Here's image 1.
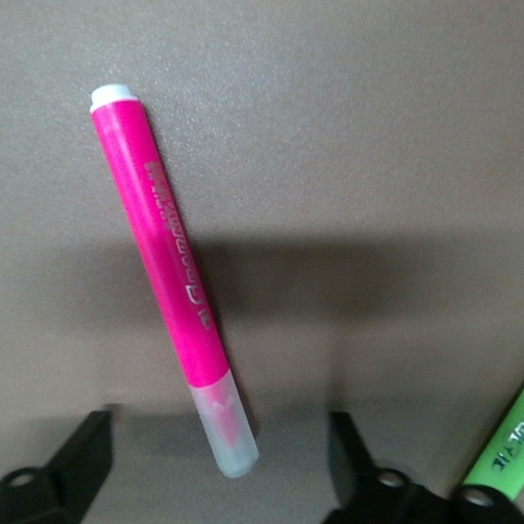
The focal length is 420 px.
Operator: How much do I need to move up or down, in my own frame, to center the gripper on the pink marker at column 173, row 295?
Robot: 5.6 cm up
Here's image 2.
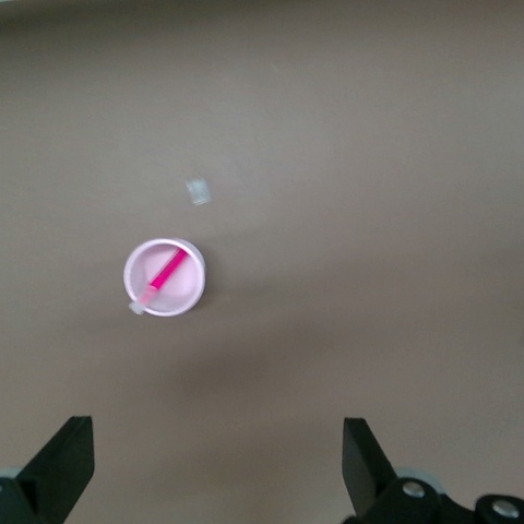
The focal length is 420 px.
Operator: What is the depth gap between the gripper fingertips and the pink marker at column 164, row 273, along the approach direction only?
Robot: approx. 38.6 cm
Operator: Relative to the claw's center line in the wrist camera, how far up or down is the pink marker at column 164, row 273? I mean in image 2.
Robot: 2.0 cm up
